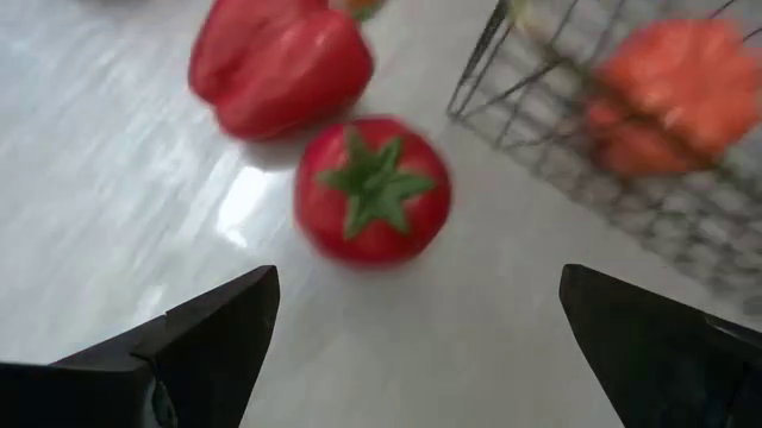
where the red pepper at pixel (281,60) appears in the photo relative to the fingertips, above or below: Above.
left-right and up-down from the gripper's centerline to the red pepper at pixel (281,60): Left 4.9 centimeters and up 6.2 centimeters.
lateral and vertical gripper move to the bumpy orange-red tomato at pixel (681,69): Right 14.4 centimeters and up 6.1 centimeters.
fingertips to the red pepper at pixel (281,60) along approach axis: 6.0 centimeters.
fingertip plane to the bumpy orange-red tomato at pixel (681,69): 11.8 centimeters.
